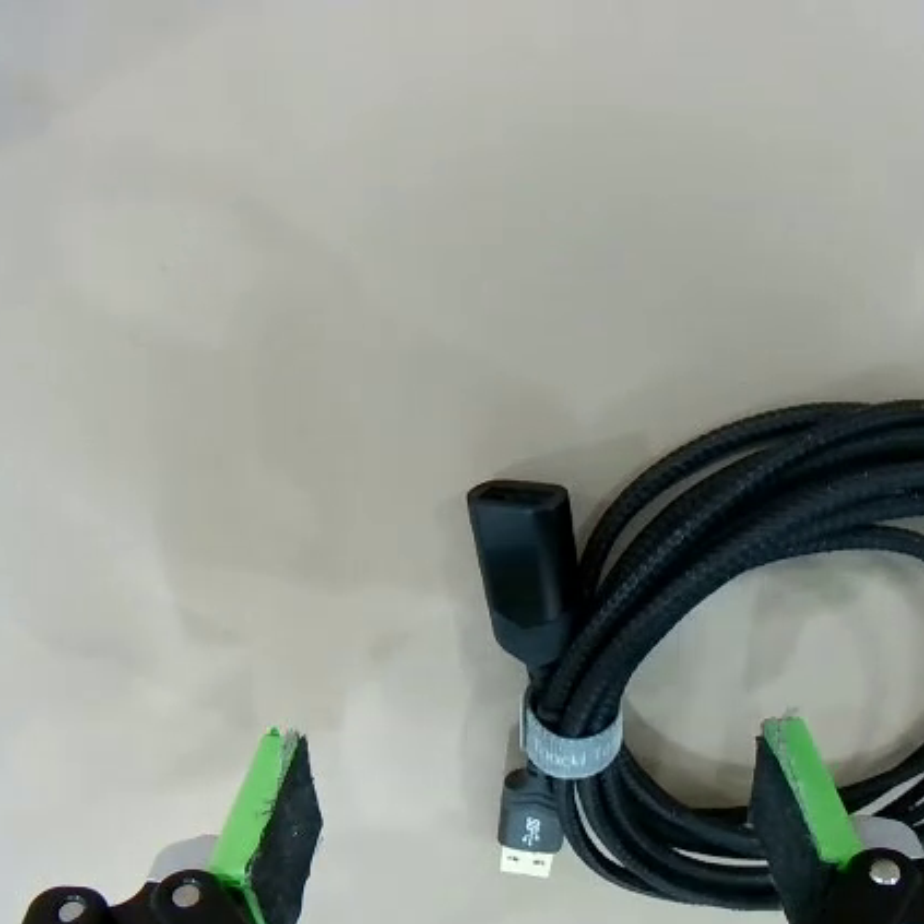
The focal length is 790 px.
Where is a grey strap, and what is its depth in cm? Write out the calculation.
Position in the image: (564, 745)
Edges: (524, 742), (620, 748)
Size in pixels = √((620 − 524)² + (748 − 742)²) = 96 px
Actual size ≈ 1.8 cm
Depth = focal length × actual size ÷ size in pixels = 790 × 1.8 ÷ 96 = 14.8 cm
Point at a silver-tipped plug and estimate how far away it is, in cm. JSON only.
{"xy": [527, 839], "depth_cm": 16.5}
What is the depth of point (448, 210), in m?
0.12
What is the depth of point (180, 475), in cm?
13.4
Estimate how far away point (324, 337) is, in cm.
12.5
